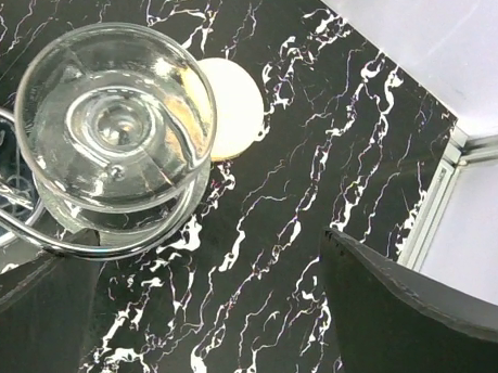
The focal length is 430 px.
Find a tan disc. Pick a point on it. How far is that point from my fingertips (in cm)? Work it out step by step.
Where the fingertips would meet: at (210, 238), depth ≈ 14.9 cm
Tan disc: at (237, 92), depth ≈ 46.3 cm
Forward = object depth - fingertip depth = 46.3 - 14.9 = 31.4 cm
Right of the fingertips ≈ 2.5 cm
Down from the fingertips ≈ -11.8 cm
Total distance = sqrt(forward^2 + right^2 + down^2) = sqrt(31.4^2 + 2.5^2 + (-11.8)^2) = 33.6 cm
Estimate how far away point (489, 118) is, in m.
0.59
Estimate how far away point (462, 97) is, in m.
0.58
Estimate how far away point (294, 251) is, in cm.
51.0
